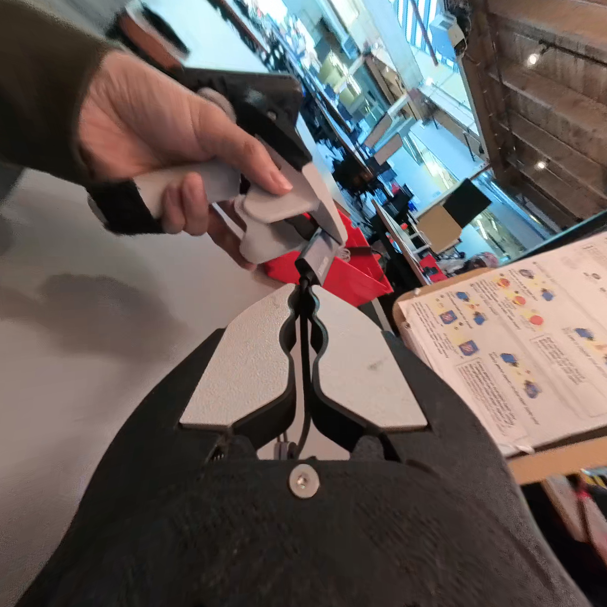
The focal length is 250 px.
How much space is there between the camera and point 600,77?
328.5 centimetres

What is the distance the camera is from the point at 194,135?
0.15 meters

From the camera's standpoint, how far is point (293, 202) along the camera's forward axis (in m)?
0.17

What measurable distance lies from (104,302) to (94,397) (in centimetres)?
8.2

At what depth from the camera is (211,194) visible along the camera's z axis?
172 millimetres

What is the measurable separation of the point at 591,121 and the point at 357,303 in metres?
5.52

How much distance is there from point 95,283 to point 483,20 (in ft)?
21.92

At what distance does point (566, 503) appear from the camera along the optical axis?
120.0cm

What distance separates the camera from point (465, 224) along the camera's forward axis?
181.3 cm

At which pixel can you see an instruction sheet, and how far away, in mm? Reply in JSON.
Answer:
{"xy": [509, 345], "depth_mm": 437}

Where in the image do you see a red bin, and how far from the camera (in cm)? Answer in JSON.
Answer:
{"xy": [348, 279], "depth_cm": 47.4}

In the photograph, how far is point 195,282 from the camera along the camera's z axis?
0.31m

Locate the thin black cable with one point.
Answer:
(303, 345)

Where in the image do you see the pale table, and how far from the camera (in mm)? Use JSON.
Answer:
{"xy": [98, 328], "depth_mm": 206}

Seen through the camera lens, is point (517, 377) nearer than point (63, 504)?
No

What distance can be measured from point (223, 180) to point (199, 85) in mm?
72

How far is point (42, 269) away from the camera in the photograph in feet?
0.66

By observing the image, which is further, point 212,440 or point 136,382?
point 136,382

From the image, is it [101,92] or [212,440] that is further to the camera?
[101,92]

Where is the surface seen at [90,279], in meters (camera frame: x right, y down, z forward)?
(-0.185, -0.021, 0.221)

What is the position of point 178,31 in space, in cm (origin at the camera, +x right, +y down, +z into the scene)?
(-31.5, -68.7, 64.2)
